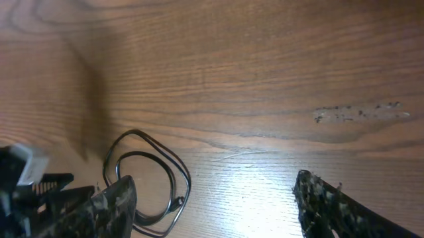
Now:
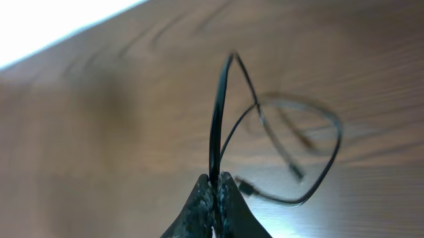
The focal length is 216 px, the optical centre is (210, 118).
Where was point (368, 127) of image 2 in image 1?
[403, 110]
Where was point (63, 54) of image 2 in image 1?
out of view
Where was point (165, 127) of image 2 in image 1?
[139, 96]
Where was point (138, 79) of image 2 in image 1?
[101, 32]
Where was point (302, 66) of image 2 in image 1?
[323, 20]
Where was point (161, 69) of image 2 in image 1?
[130, 18]
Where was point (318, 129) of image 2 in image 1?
[334, 109]
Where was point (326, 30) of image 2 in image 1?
out of view
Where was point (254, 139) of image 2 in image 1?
[250, 117]
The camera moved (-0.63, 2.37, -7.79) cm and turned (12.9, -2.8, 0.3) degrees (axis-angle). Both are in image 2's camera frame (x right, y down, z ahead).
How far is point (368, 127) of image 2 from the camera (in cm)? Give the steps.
In image 1: (403, 110)
Lens distortion: small
Corrected for the turn = (403, 110) rotated by (-12.9, 2.8, -0.3) degrees = (427, 159)
Parallax in x = 427 - 368 = 59 px
Pixels from centre = 427 - 210 = 217 px
Depth = (focal length * move right - pixels from centre * move ahead) / parallax = (216 * (-0.63) - 217 * (-7.79)) / 59 = (-136.08 - (-1690.43)) / 59 = 1554.35 / 59 = 26.3 cm
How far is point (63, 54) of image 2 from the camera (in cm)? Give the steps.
In image 1: out of view, so can't triangulate
Depth ≈ 55.8 cm
